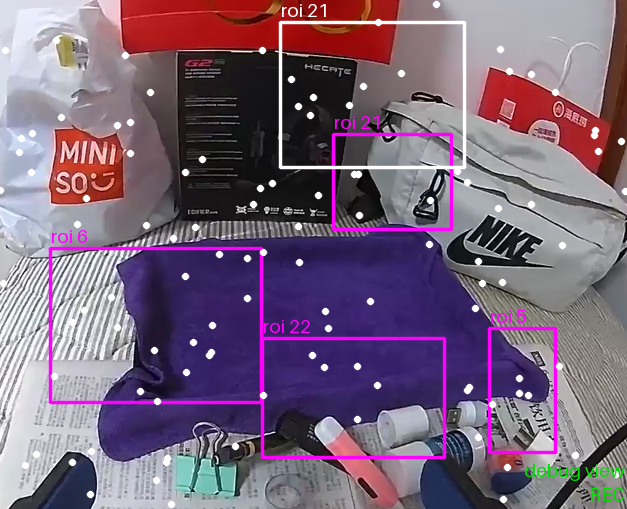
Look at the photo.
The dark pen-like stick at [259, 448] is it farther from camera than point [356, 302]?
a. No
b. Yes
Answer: a.
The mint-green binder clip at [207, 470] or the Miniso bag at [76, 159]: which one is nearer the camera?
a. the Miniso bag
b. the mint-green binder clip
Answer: b.
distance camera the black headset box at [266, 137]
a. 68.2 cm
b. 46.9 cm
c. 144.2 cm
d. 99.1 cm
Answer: b.
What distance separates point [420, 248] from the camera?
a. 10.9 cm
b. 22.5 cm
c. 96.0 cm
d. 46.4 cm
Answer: d.
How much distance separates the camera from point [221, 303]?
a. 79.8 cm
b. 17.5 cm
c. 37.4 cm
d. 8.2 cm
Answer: c.
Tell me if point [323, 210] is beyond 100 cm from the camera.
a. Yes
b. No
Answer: b.
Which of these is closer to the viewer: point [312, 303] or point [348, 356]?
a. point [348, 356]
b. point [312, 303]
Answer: a.
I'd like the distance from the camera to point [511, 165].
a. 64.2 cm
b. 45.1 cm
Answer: b.
